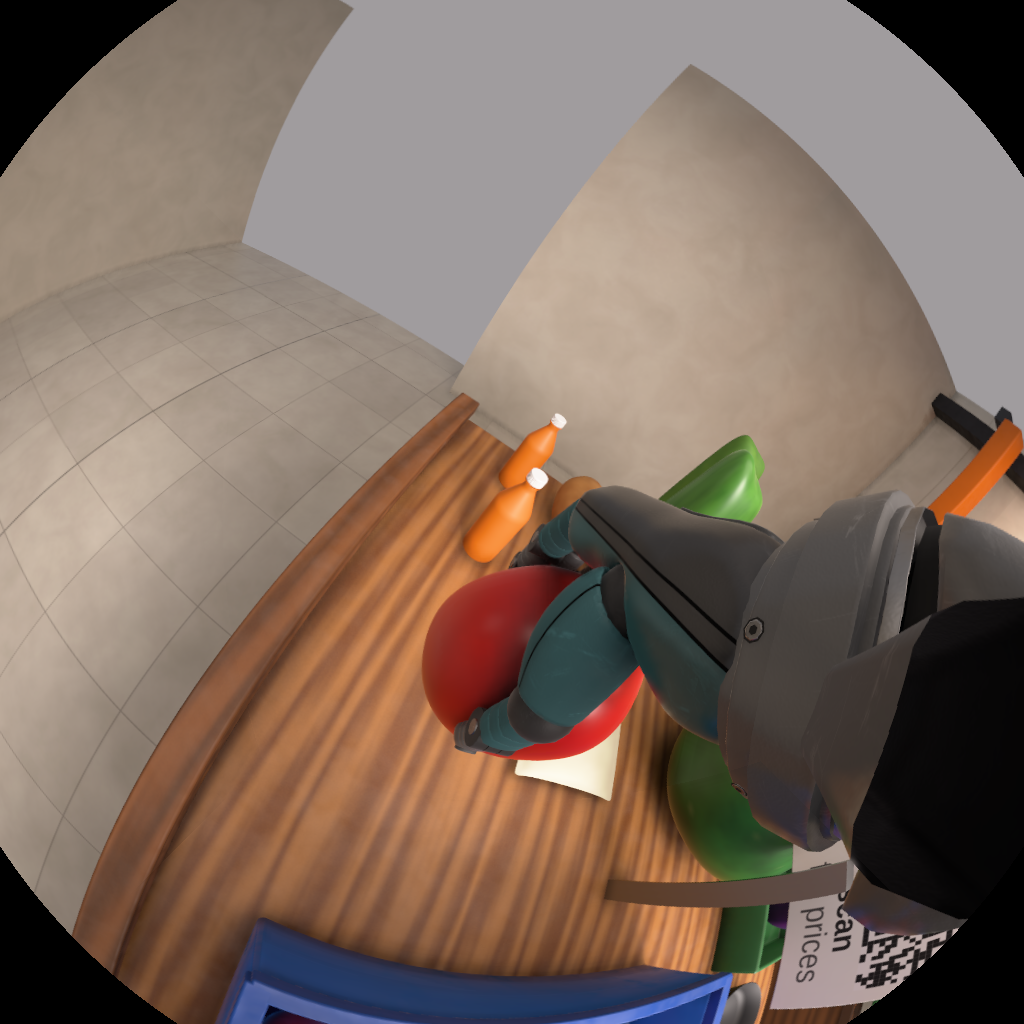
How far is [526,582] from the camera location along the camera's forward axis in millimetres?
148

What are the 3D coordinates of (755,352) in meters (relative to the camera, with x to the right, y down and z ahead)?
(1.600, -1.048, 1.897)

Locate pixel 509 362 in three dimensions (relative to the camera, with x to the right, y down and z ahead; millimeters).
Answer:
(-17, -1040, 2422)

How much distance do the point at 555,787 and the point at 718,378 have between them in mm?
2467

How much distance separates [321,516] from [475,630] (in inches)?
61.84

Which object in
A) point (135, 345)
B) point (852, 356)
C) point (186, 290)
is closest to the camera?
point (135, 345)

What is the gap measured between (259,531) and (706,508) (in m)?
1.521

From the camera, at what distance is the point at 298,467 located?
1.545m

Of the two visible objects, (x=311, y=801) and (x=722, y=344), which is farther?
(x=722, y=344)

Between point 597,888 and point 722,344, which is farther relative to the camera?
point 722,344

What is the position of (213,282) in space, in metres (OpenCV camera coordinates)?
(-2.543, -1.955, 1.964)

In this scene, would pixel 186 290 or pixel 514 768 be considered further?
pixel 186 290

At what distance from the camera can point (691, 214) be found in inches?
59.50

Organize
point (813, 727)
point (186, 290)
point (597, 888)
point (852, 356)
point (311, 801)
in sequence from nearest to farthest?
1. point (813, 727)
2. point (311, 801)
3. point (597, 888)
4. point (852, 356)
5. point (186, 290)

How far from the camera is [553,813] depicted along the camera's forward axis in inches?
17.55

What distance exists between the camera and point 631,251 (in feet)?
5.812

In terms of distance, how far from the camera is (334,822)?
11.89 inches

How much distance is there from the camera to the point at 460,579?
65.8cm

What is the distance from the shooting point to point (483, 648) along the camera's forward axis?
127 mm

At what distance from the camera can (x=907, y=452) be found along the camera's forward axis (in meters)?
1.735

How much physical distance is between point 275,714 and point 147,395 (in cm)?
201.2

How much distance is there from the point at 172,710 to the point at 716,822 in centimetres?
143.2

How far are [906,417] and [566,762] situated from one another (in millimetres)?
3447
